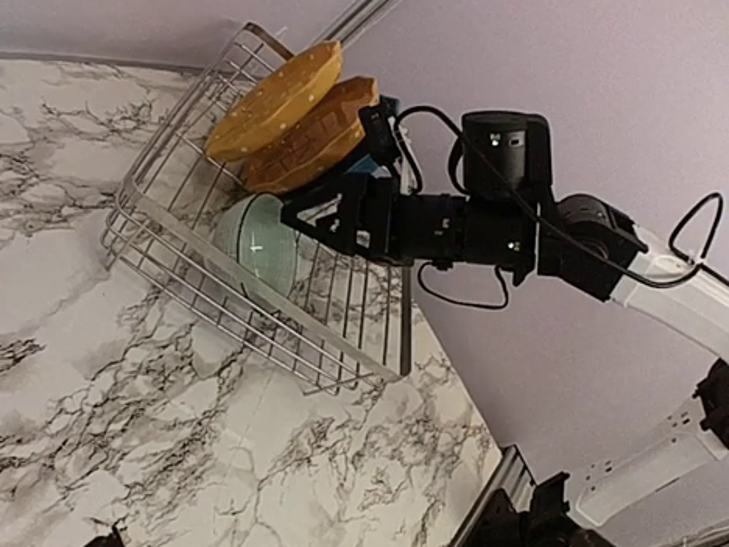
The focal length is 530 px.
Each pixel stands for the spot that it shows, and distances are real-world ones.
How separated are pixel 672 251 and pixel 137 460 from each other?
456 mm

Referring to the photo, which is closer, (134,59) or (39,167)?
(39,167)

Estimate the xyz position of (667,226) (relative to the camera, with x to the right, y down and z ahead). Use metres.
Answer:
(0.412, -0.067, 0.634)

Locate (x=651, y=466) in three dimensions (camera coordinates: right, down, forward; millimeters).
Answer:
(298, 194, 461)

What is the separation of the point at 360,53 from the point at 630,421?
0.721 m

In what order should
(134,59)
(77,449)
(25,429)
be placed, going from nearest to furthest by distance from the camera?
1. (25,429)
2. (77,449)
3. (134,59)

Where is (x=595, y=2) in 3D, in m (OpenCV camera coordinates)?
(0.325, -0.379, 0.623)

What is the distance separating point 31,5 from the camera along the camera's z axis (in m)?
0.423

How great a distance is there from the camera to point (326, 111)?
0.539 metres

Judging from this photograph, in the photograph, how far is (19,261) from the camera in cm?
35.9

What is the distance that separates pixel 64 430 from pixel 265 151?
0.356 metres

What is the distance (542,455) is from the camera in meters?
0.781

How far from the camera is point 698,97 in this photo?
0.578 meters

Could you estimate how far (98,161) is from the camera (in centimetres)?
47.3

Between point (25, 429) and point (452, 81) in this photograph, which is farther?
point (452, 81)

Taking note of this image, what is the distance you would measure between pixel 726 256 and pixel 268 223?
591mm

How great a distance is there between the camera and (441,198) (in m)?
0.425

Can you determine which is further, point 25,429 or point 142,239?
point 142,239

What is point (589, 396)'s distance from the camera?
72.8 centimetres

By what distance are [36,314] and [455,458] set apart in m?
0.543

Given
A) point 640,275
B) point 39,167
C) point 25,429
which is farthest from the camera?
point 39,167

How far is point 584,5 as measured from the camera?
0.631 metres

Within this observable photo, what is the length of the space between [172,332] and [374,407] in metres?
0.262
